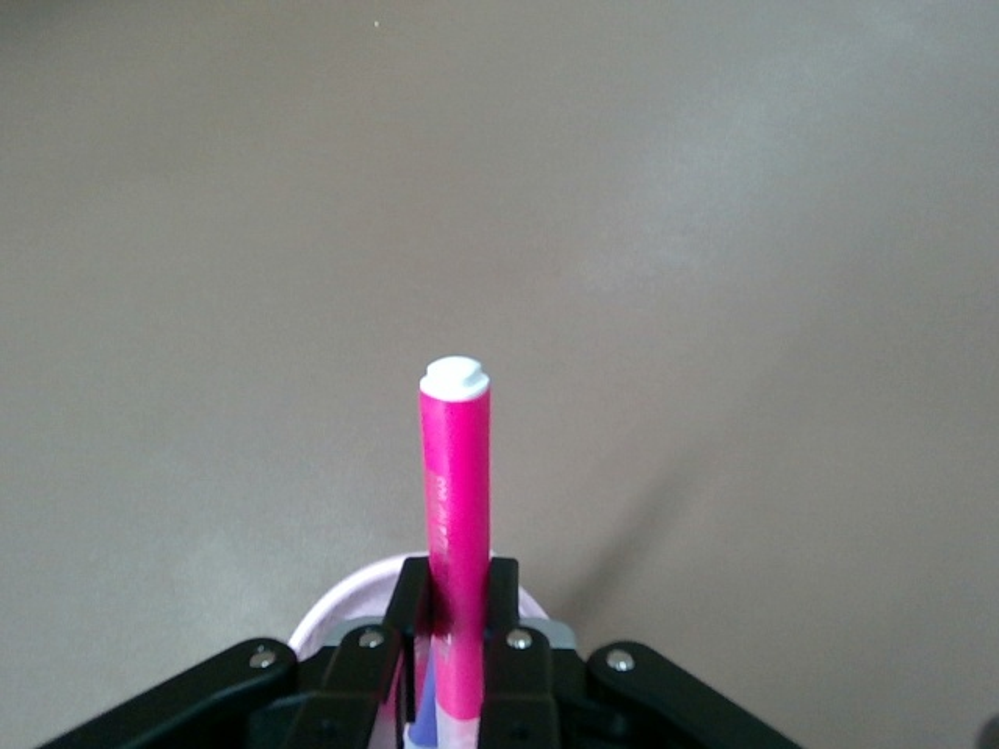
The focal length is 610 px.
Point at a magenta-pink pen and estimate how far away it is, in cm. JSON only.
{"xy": [456, 383], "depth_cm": 12.3}
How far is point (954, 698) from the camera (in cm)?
25.3
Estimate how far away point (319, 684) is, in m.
0.111
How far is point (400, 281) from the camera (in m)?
0.341
